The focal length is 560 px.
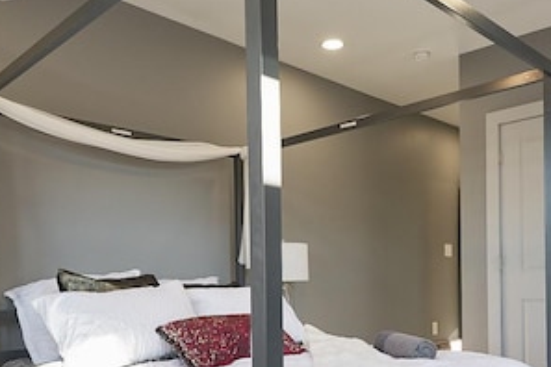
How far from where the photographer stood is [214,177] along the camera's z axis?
12.9ft

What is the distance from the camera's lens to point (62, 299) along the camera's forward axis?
2547mm

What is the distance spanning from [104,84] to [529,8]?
258cm

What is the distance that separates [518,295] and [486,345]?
17.4 inches

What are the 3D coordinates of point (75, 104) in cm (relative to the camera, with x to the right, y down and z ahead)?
(-106, -41, 346)

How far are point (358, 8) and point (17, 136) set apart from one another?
2023 mm

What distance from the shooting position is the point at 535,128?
11.8 ft

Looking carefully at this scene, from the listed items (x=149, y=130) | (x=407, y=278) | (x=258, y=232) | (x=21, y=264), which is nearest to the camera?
(x=258, y=232)

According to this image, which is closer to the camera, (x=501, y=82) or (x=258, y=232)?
(x=258, y=232)

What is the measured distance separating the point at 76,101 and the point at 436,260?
3.54 metres

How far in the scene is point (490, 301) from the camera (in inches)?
144

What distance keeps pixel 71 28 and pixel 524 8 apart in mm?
2577

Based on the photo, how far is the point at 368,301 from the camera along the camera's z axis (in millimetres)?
4732

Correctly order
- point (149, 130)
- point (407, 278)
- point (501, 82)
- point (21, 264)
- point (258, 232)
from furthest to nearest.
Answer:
point (407, 278), point (149, 130), point (21, 264), point (501, 82), point (258, 232)

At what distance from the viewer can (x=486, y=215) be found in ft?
12.4

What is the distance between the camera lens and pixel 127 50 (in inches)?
146

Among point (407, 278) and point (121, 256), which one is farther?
point (407, 278)

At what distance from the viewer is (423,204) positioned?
540cm

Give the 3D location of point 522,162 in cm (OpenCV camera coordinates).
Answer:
(168, -16, 363)

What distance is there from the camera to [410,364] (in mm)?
2006

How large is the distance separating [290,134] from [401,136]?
1.36 metres

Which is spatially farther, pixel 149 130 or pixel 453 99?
pixel 149 130

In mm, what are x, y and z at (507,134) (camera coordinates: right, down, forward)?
(1618, -353, 3752)
